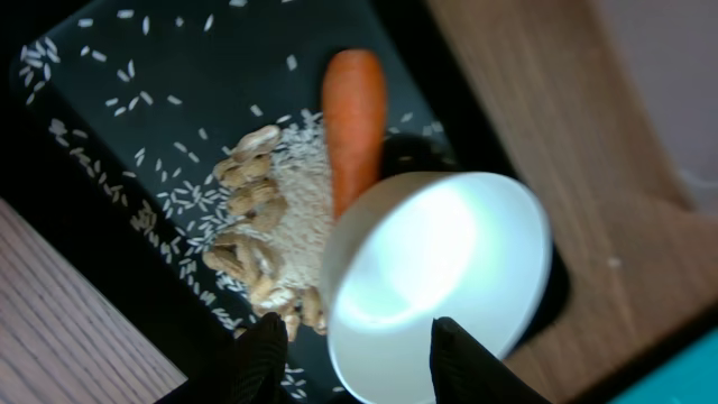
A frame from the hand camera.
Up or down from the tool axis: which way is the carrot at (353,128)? up
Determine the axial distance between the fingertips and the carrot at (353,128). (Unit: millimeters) 107 millimeters
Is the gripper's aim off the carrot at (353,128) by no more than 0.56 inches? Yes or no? no
